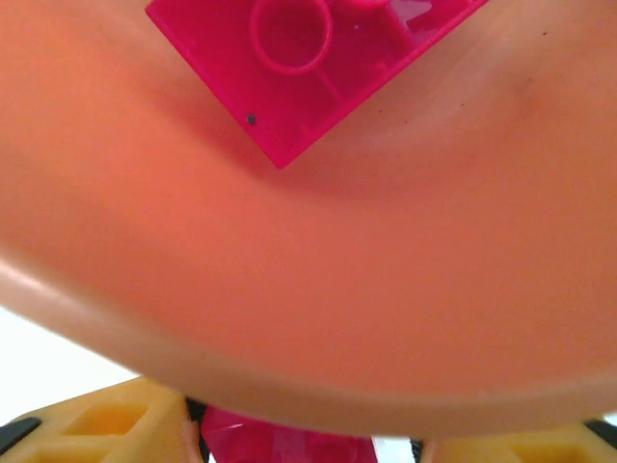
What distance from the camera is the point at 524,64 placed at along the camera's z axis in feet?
0.266

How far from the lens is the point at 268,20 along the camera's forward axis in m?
0.059

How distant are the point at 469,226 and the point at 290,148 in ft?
0.106

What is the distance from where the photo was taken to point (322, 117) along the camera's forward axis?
63mm

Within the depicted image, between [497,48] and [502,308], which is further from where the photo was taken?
[497,48]

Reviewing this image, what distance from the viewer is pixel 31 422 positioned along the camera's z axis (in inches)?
2.45

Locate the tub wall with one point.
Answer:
[337, 290]

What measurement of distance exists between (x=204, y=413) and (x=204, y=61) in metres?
0.068

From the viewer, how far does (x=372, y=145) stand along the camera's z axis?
0.085 m

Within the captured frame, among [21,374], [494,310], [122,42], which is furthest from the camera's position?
[21,374]

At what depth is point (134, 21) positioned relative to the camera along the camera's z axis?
0.072m

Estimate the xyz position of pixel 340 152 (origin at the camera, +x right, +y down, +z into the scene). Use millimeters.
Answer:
(7, -18, 83)

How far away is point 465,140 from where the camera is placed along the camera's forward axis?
0.083m

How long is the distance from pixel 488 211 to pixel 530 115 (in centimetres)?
2.9

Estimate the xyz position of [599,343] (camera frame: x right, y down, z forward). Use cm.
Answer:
(2.9, 1.1, 3.7)

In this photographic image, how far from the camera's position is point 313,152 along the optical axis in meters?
0.081

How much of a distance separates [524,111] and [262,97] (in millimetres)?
55

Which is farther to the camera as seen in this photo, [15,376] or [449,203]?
[15,376]
